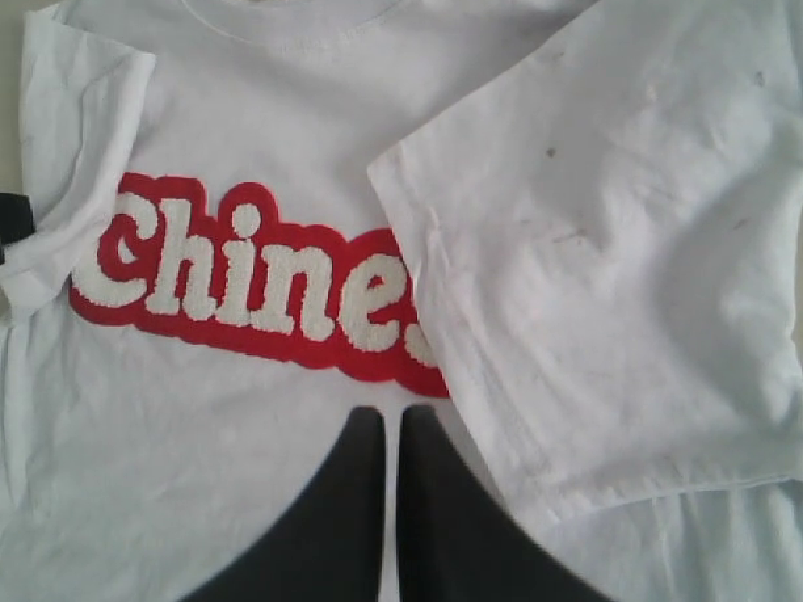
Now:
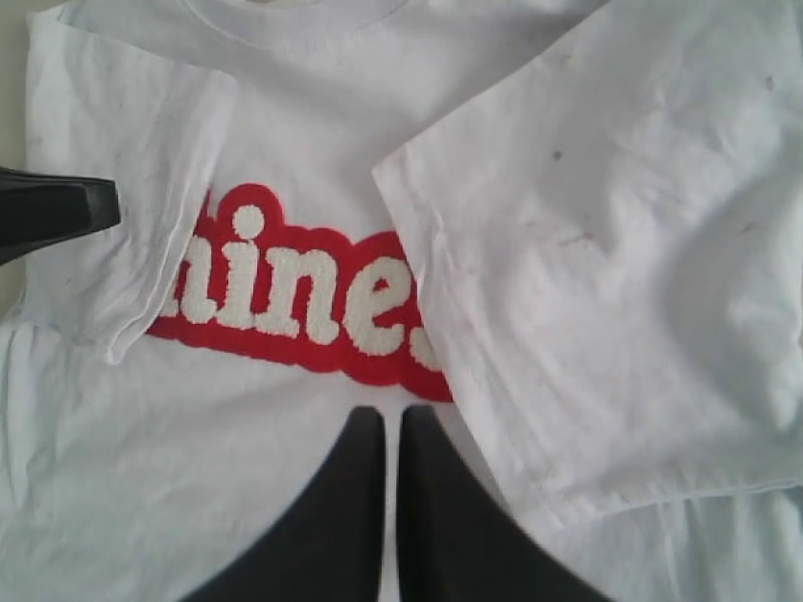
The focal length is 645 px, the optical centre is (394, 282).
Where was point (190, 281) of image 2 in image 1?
[192, 279]
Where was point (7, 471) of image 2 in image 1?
[4, 470]
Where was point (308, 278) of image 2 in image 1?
[303, 275]
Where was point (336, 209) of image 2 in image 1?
[332, 206]
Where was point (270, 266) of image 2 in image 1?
[266, 264]
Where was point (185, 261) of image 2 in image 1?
[187, 260]
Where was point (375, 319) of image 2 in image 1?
[370, 315]
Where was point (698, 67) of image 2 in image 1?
[690, 63]
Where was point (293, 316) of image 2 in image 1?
[288, 313]
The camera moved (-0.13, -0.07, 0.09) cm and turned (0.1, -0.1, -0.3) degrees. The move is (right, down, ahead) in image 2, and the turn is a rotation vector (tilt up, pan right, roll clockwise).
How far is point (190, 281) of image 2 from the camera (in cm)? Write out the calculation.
In image 1: (192, 279)
Lens distortion: small
Corrected for the turn = (192, 279) rotated by (-0.1, 0.1, 0.3) degrees = (193, 279)
Disparity in x = 193 − 190 = 3 px, too small to triangulate
Depth ≈ 35.4 cm
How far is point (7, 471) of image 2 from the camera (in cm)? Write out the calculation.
In image 1: (4, 470)
Lens distortion: small
Corrected for the turn = (4, 470) rotated by (-0.1, 0.1, 0.3) degrees = (4, 469)
Disparity in x = 4 − 7 = -3 px, too small to triangulate
Depth ≈ 40.1 cm
